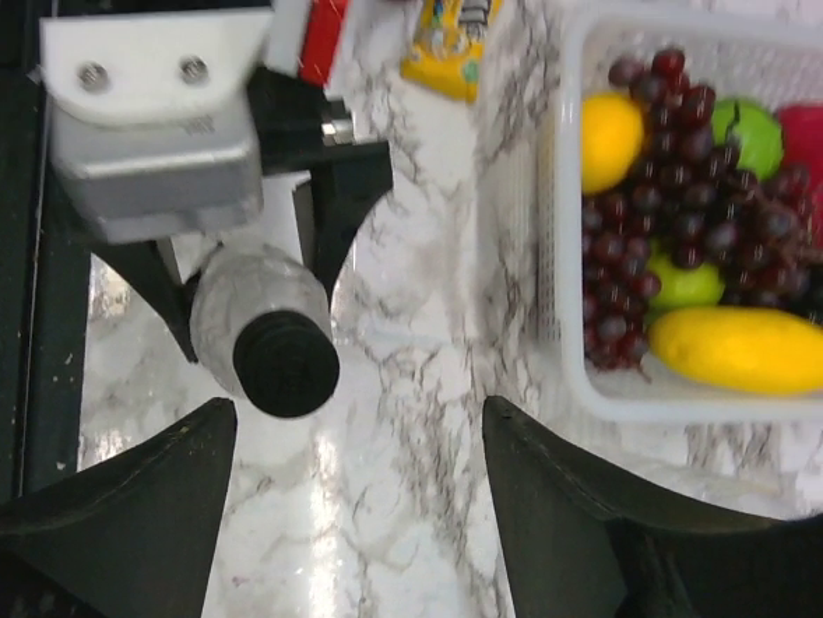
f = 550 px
Stretching a string straight from the camera to each, which of the black cap at (284, 357) or the yellow packet at (442, 62) needs less string?

the black cap

Pushing it away from the image centre, which direction does the bottle at (259, 322) go: left or right?

left

Suppose the photo fades out column by column, beginning on the right. Is the basket at (769, 62) gone before the middle of the picture?

yes

After a quarter turn clockwise of the image, which of the bottle at (259, 322) or the yellow packet at (442, 62) lies closer to the left edge?

the bottle

Does the black cap at (284, 357) fail to be nearer the camera than the yellow packet at (442, 62)?

no

If a tool sweeps the yellow packet at (442, 62) leftward in the camera image, does the yellow packet at (442, 62) get closer to the bottle at (259, 322)?

yes

